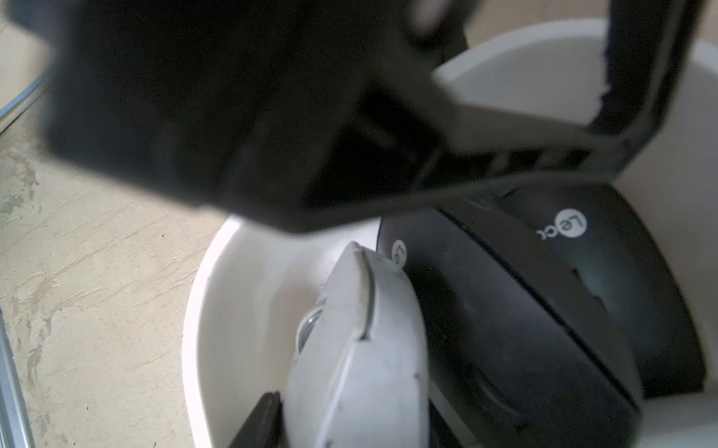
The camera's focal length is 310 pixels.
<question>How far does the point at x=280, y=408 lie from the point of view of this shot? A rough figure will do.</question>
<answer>9 centimetres</answer>
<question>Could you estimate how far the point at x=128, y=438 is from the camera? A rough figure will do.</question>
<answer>16 centimetres</answer>
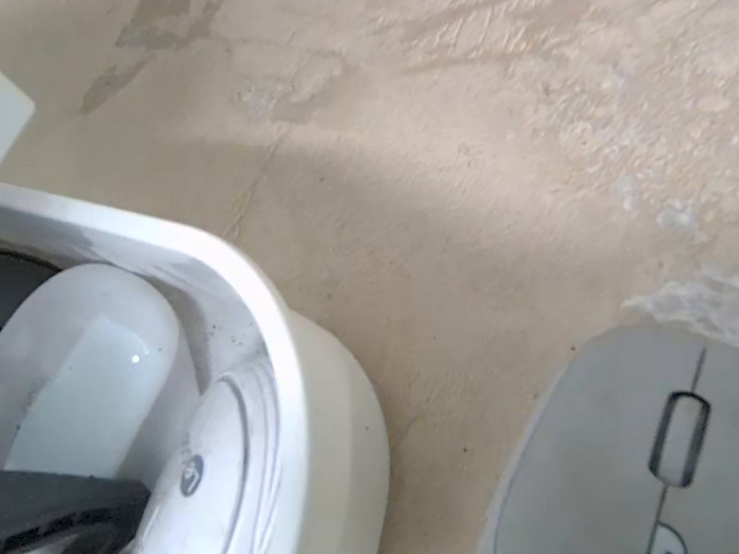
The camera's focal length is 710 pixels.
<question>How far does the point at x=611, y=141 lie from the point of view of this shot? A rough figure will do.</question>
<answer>19 centimetres</answer>
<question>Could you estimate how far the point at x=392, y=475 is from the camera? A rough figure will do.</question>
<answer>20 centimetres</answer>
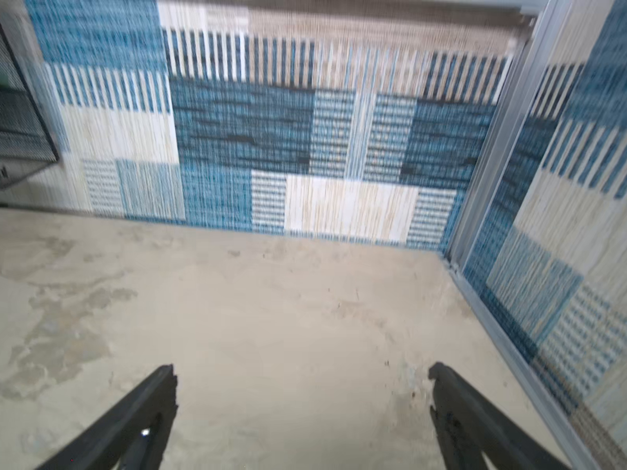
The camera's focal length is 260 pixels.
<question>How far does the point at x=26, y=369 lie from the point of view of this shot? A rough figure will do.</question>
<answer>26 centimetres</answer>
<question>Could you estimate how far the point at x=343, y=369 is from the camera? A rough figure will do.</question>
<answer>30 centimetres</answer>
